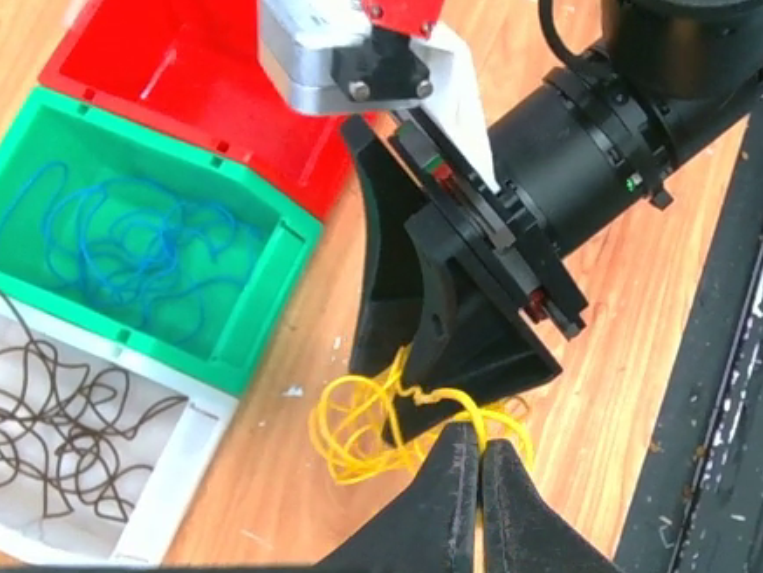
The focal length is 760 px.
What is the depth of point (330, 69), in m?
0.20
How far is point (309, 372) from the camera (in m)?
0.49
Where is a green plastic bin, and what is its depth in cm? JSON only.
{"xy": [220, 259], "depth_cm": 50.0}
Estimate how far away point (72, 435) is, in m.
0.47
